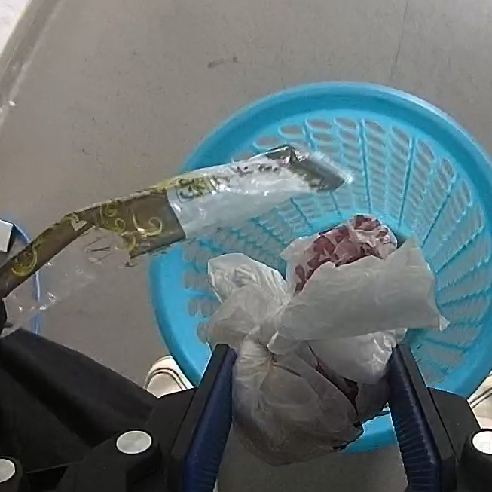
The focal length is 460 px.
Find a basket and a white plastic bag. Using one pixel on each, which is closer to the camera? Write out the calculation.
Basket: pixel (425, 177), depth ≈ 38.9 cm
White plastic bag: pixel (316, 347), depth ≈ 11.1 cm
Depths: 11.1 < 38.9
Closer to the camera: white plastic bag
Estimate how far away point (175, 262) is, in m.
0.346
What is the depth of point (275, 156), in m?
0.241
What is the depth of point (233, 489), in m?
0.516
